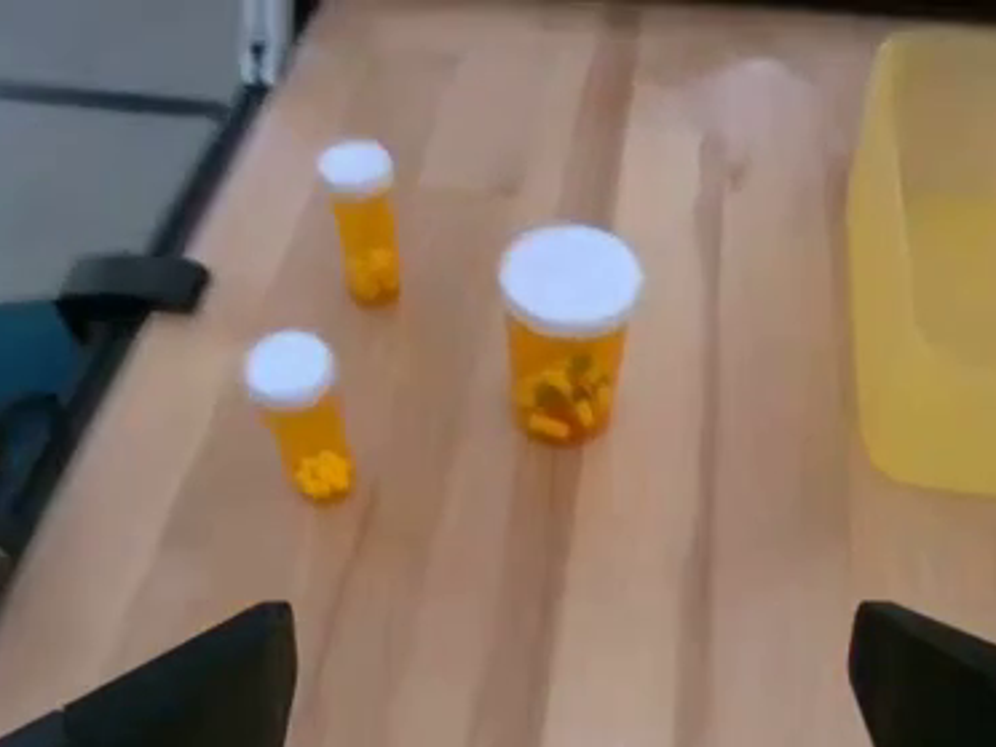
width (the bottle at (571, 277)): 36 millimetres.
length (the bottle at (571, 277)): 76 millimetres.
